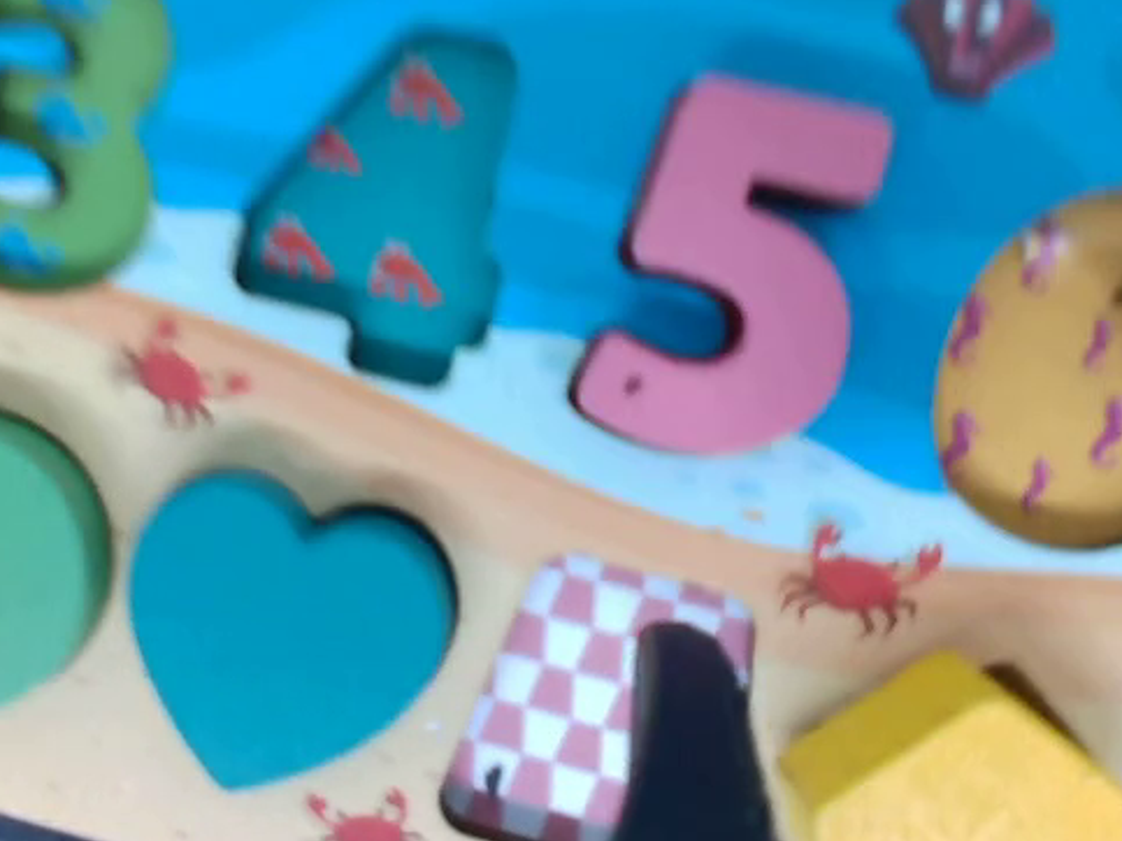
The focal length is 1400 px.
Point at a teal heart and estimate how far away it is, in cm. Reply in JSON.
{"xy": [289, 628], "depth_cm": 10.4}
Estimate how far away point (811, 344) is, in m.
0.101
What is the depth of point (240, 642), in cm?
10.4
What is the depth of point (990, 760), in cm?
10.0
